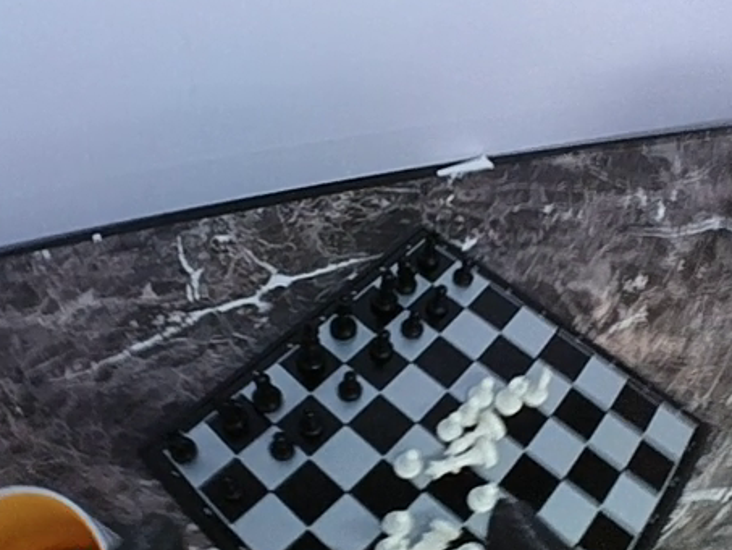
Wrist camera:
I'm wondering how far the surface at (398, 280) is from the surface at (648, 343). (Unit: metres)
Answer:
Straight line: 0.212 metres.
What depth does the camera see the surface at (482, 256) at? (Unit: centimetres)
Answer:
Approximately 46.0 centimetres.
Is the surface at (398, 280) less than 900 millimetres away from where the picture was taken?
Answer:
yep
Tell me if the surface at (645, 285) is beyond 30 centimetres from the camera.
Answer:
yep
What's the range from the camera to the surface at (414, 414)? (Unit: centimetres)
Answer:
Somewhere near 34.8 centimetres.
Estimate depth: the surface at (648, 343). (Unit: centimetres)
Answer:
Approximately 40.9 centimetres.
